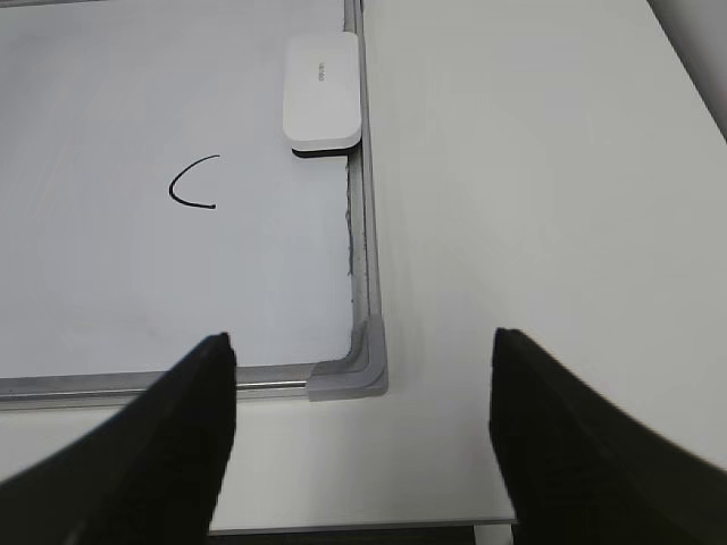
Find which of point column 495, row 111 and the table located at column 534, row 228 lies farther from the camera.
Answer:
Point column 495, row 111
Depth-wise, how much farther is the eraser located at column 324, row 92 than point column 391, row 491?
Answer:
13.9cm
Is distance camera to point column 617, row 283 smaller than 70cm? (yes/no)
Answer:
Yes
What's the distance from my viewpoint to the blackboard located at column 114, row 283?
Answer:
38.5cm
Taking depth into account, what's the distance between the eraser located at column 324, row 92 and the table located at column 534, row 228?
Answer:
19.6cm
Report the depth value at point column 425, row 263.
Answer:
39.1cm
